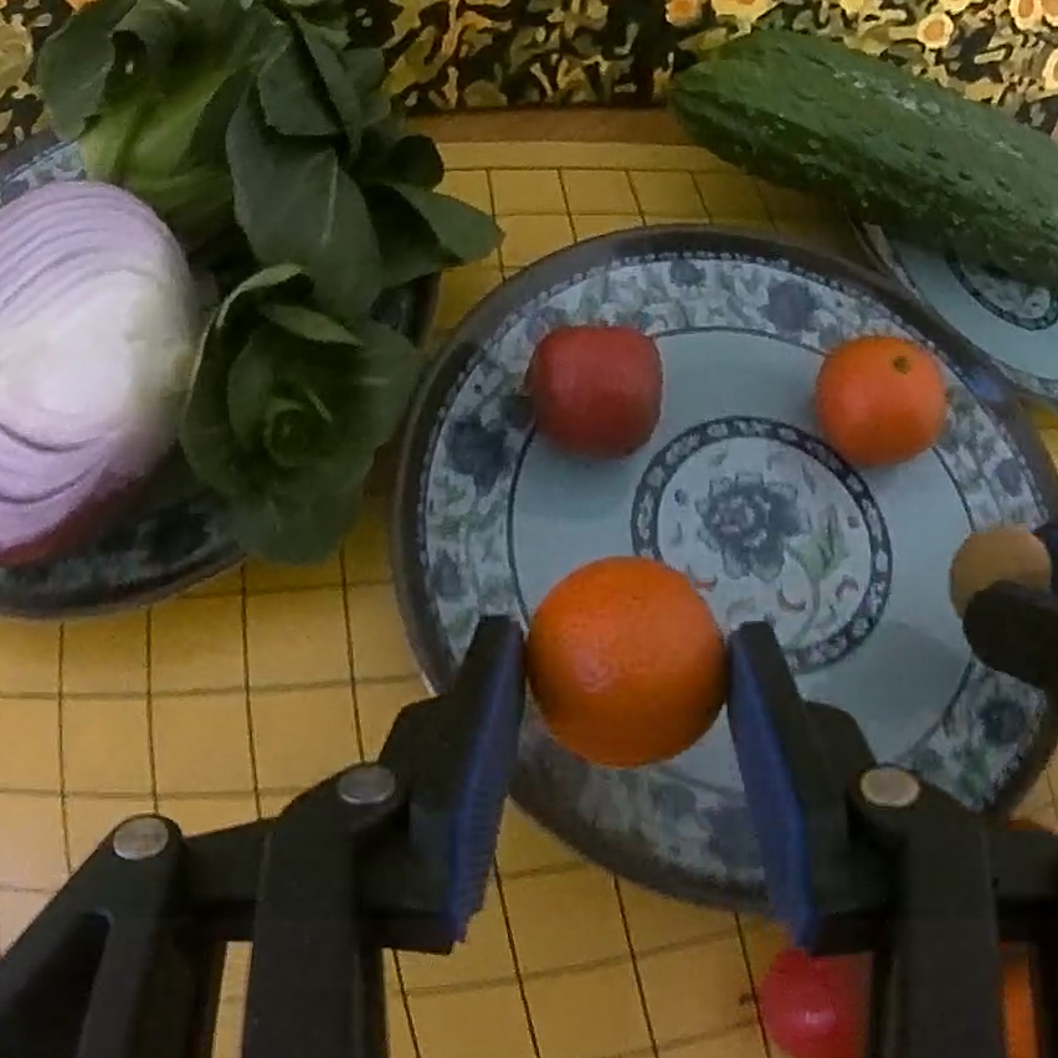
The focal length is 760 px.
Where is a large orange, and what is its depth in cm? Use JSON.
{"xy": [625, 653], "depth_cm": 11.0}
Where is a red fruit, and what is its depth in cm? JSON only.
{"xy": [590, 379], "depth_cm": 16.0}
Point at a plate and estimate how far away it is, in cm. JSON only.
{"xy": [805, 542], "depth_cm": 18.2}
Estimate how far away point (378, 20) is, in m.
0.212
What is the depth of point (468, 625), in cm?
14.8
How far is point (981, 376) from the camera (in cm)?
20.6
